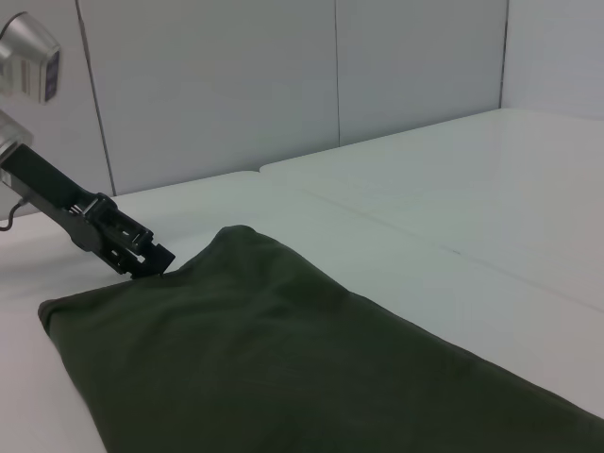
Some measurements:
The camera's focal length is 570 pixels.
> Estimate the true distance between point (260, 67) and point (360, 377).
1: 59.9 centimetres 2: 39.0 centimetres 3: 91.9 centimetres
1
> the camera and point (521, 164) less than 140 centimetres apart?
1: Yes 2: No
1
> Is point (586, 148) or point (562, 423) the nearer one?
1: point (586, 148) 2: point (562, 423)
2
